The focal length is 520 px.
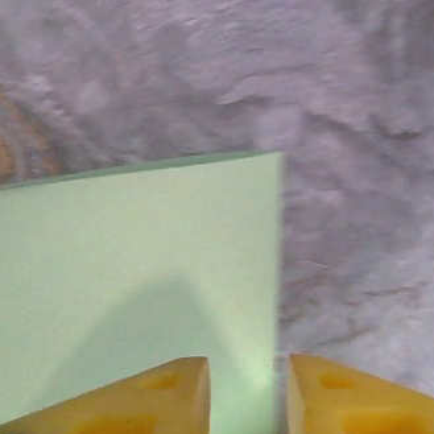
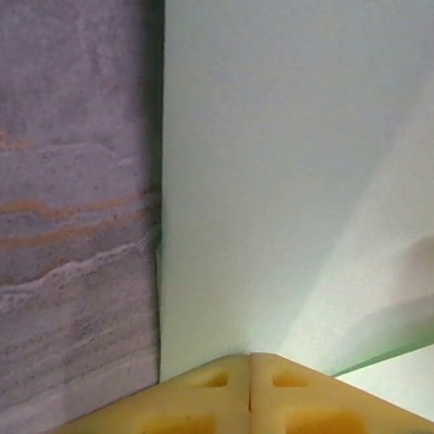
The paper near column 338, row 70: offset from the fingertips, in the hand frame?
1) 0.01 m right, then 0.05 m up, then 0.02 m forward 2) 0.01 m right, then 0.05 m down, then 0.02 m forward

1)

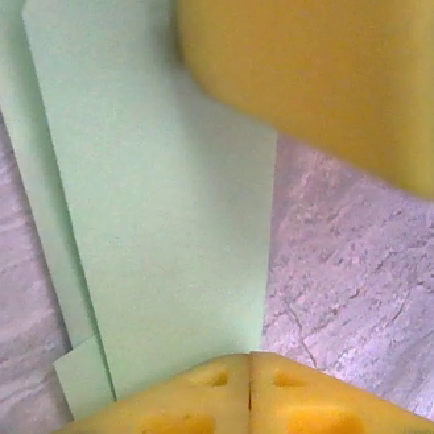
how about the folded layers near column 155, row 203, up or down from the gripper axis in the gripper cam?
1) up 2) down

1)

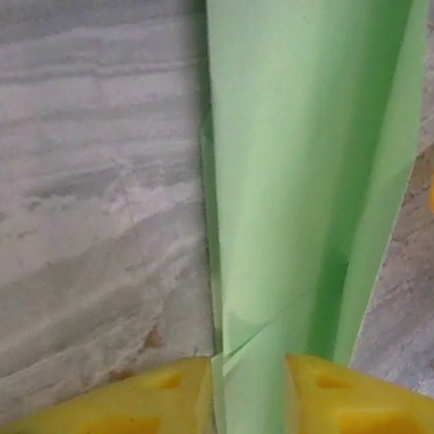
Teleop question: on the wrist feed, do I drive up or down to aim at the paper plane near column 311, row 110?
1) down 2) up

2)

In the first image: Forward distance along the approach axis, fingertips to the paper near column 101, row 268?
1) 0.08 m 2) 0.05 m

2)

